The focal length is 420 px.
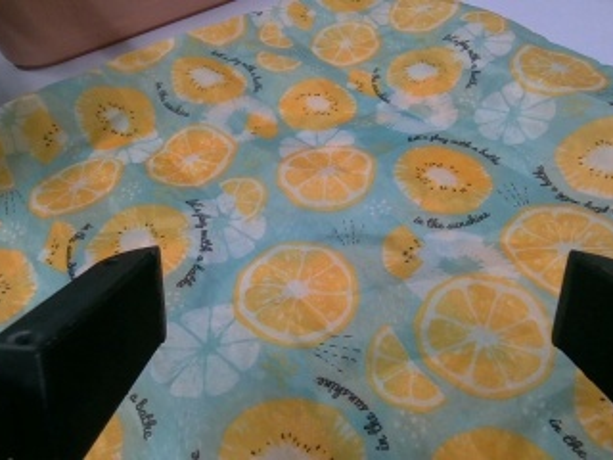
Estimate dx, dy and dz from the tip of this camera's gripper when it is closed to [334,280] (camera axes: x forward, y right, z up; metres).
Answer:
(0.068, 0.001, -0.015)

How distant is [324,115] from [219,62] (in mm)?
88

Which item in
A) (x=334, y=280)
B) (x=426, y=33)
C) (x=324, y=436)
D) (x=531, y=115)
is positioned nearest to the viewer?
(x=324, y=436)

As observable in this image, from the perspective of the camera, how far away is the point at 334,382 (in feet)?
0.501

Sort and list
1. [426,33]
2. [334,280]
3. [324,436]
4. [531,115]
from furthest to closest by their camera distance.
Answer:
[426,33] → [531,115] → [334,280] → [324,436]

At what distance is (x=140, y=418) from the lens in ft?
0.486

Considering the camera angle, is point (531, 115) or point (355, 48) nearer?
point (531, 115)

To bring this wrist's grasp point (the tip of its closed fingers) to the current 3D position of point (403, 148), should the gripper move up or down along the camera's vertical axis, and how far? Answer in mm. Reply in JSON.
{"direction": "up", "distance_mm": 51}

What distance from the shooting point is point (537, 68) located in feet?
0.776

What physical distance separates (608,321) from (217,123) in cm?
22.1

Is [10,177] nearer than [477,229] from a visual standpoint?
No

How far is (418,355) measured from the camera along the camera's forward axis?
0.513 ft

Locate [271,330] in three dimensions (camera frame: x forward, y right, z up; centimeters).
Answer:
(16.7, -1.4, -4.0)

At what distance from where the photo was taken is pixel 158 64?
0.896 feet

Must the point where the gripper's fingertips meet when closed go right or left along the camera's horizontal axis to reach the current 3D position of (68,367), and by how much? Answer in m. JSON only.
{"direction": "left", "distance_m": 0.048}

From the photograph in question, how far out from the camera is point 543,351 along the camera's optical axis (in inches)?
5.97

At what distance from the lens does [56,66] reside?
32.2 centimetres

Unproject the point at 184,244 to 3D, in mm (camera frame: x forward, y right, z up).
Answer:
(197, -57, -7)

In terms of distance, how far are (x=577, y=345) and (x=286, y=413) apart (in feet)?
0.316

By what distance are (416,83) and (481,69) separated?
0.039 metres

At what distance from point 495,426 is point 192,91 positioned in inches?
9.53

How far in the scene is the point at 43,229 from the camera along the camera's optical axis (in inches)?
8.29

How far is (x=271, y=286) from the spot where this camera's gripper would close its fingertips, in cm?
7.6

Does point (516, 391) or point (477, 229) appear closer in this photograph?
point (516, 391)

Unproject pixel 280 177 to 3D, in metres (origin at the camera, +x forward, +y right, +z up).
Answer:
(0.221, -0.013, 0.028)

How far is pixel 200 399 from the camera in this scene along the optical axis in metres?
0.150

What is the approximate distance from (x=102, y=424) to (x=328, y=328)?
104mm
